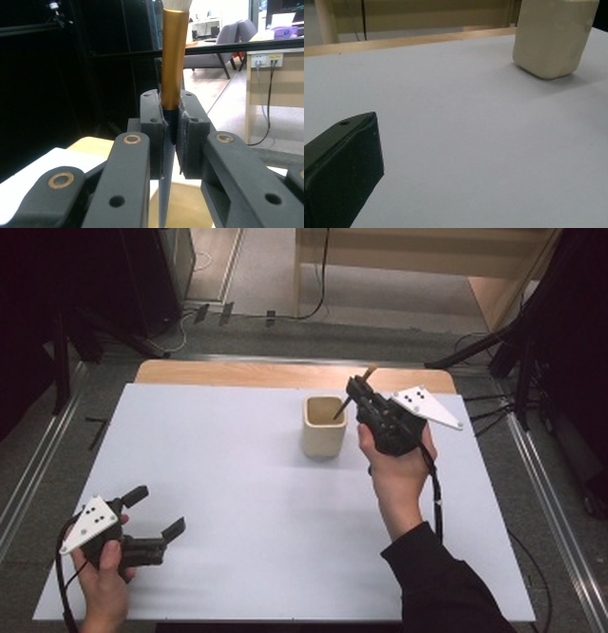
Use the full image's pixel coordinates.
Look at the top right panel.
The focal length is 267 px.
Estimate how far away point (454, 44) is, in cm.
45.3
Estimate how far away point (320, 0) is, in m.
1.444
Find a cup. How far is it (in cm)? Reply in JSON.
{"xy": [555, 30], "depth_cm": 33.3}
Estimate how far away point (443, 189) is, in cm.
19.9
